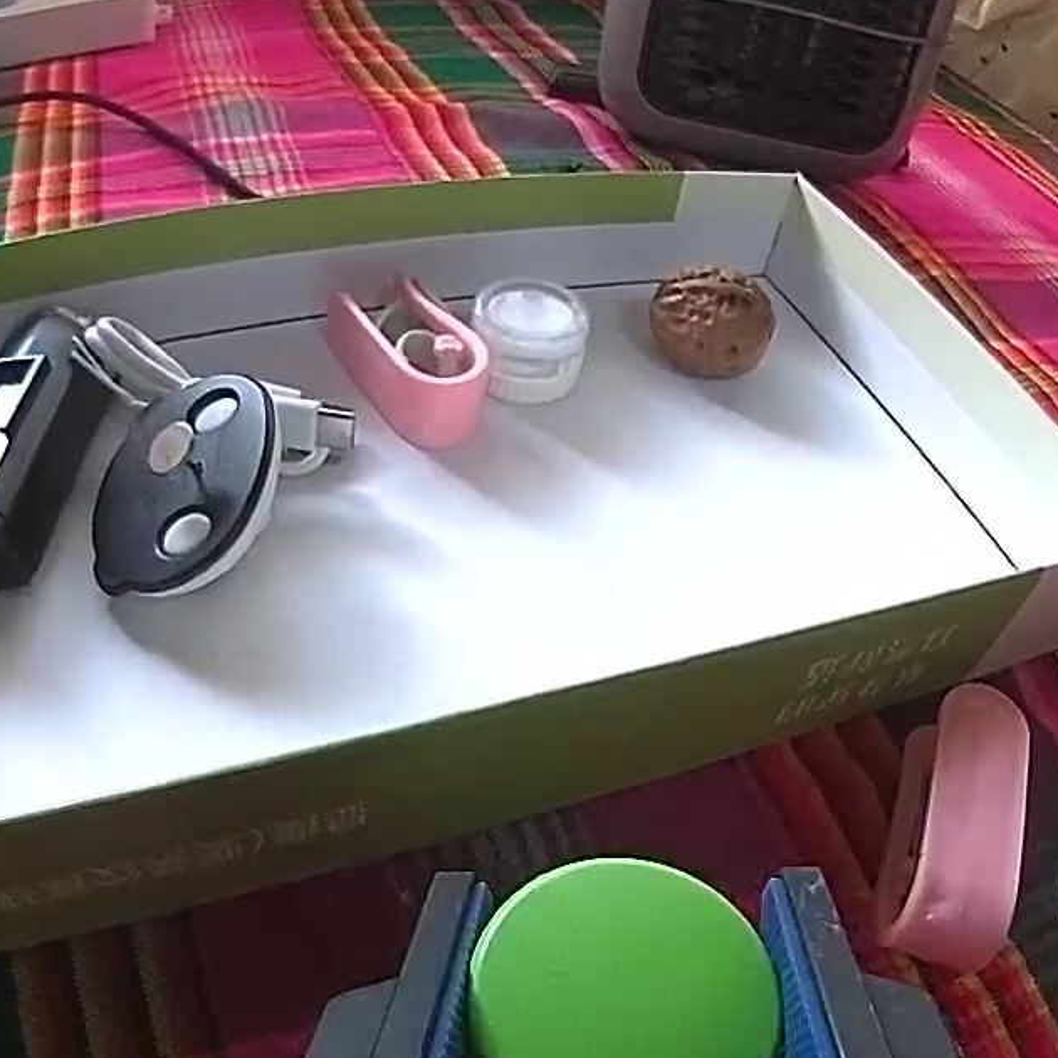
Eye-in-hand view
[request] If only the right half of the picture were blacked out, would the walnut be mostly blacked out too?
[reply] yes
[request] Which fits the blank to make this false, closer to or farther from: 'the walnut is ___ the camera than the green lid'?
[reply] closer to
[request] With equal real widths, which would appear narrower in the image: the walnut or the green lid?
[reply] the walnut
